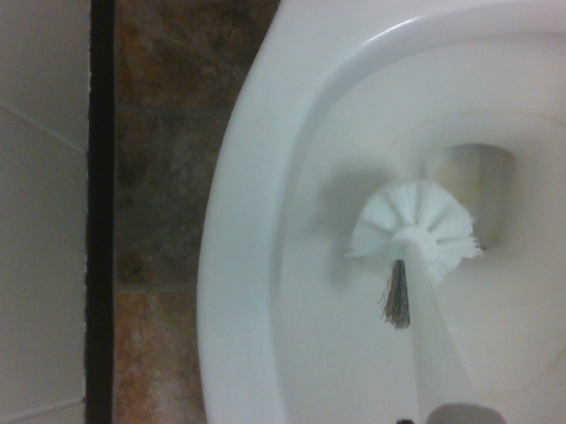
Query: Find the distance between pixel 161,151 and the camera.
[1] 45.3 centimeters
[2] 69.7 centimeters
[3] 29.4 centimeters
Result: [2] 69.7 centimeters
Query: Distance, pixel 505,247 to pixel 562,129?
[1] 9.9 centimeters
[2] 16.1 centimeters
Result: [1] 9.9 centimeters
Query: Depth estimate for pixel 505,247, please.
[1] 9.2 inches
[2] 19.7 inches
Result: [2] 19.7 inches
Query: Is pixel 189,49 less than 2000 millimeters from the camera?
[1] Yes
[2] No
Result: [1] Yes
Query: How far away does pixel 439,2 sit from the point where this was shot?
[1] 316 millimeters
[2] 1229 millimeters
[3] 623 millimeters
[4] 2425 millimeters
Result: [1] 316 millimeters
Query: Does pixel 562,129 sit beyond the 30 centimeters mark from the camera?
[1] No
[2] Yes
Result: [2] Yes
